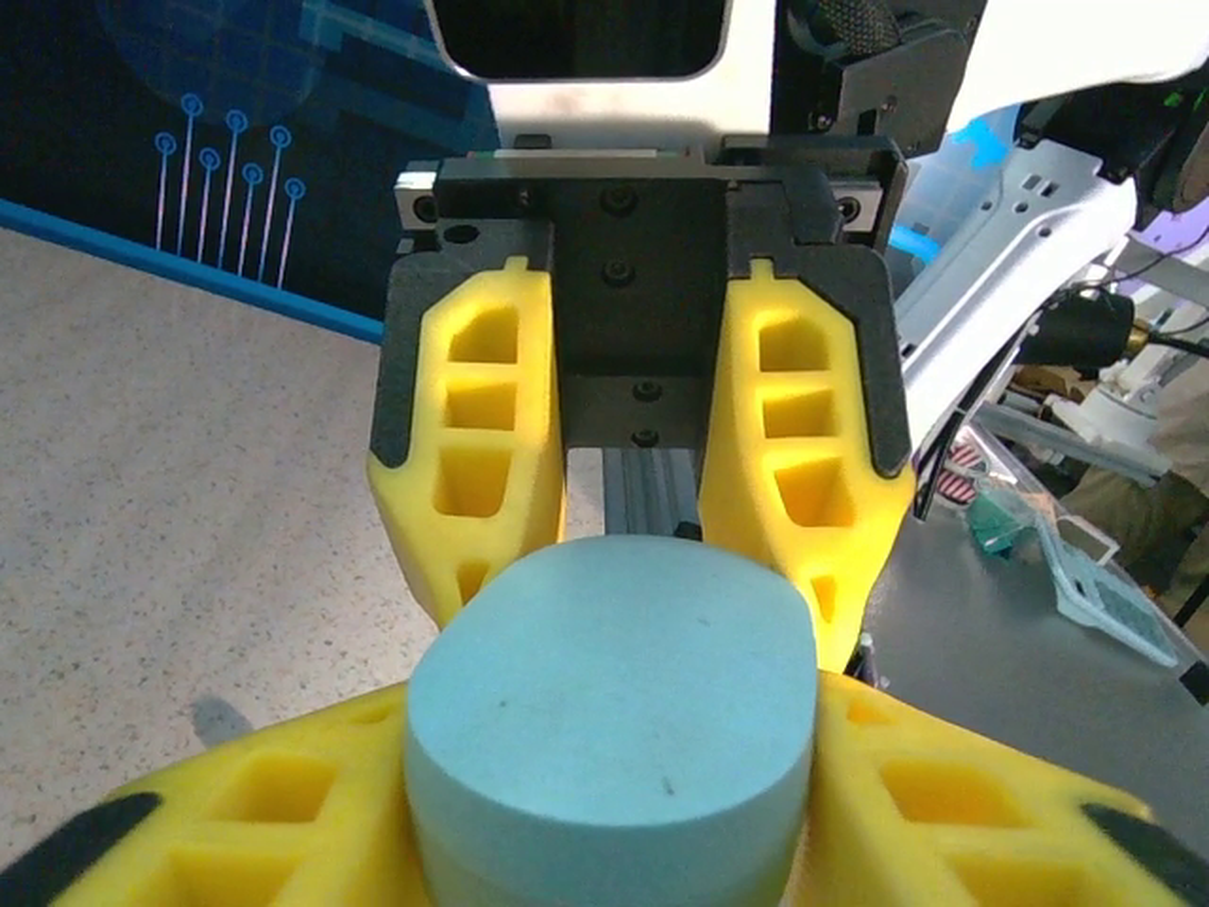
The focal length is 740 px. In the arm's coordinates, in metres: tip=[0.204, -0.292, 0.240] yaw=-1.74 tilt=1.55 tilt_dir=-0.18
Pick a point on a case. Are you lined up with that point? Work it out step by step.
Case: pixel (616, 681)
Spot straight below the gripper: (614, 722)
Gap right in the image ≈ -0.007 m
Gap up in the image ≈ -0.014 m, after correcting for the viewing angle (in raw pixels, the point is above the landing spot)
Image right, in the arm's axes = (cos(yaw), sin(yaw)) = (cos(-1.74), sin(-1.74)) = (-0.168, -0.986)
Image up, in the arm's axes = (-sin(yaw), cos(yaw)) = (0.986, -0.168)
Move = gap right * image right + gap up * image up = -0.007 * (-0.168, -0.986) + (-0.014) * (0.986, -0.168) = (-0.013, 0.009) m
Goal = tip + move = (0.204, -0.292) + (-0.013, 0.009) = (0.191, -0.283) m
Length of the move = sqrt((-0.013)^2 + 0.009^2) = 0.016 m
Lined up (within 0.02 m)? 0.016 < 0.02, so yes
